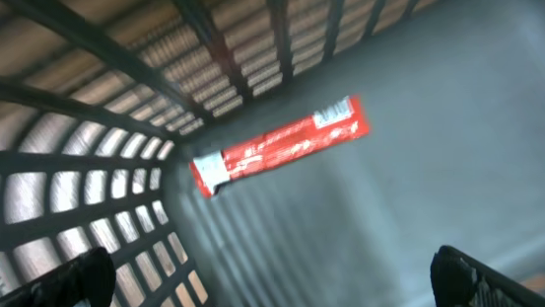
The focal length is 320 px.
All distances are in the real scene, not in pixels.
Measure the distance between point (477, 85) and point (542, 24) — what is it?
0.068m

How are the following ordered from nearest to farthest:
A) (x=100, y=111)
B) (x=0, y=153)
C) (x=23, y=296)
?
(x=23, y=296) → (x=0, y=153) → (x=100, y=111)

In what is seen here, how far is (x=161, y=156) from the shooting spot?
0.255m

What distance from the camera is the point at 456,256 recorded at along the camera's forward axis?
0.275ft

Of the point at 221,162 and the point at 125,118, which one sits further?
the point at 221,162

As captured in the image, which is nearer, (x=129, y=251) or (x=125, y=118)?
(x=125, y=118)

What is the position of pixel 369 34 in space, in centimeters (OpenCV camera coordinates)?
(7.6, -9.4, 25.0)

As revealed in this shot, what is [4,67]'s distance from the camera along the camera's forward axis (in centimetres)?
10.6

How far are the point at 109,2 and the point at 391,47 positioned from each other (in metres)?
0.228

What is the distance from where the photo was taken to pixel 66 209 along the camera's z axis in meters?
0.170

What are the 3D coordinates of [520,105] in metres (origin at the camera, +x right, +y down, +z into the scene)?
(0.207, -0.040, 0.262)

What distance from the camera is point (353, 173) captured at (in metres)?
0.273

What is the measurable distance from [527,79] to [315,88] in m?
0.176

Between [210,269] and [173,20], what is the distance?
0.702 ft

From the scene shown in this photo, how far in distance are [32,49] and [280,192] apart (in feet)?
0.670

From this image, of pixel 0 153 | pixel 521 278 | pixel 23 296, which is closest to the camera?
pixel 23 296

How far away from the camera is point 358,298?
0.886ft

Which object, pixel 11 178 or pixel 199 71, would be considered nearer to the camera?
pixel 11 178

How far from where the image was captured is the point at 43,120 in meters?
0.140

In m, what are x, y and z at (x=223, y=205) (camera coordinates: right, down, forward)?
(-0.043, 0.046, 0.280)

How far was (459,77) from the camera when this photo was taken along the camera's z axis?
266 millimetres

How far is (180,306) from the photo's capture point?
0.224 metres

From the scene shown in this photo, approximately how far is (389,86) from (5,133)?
256 millimetres
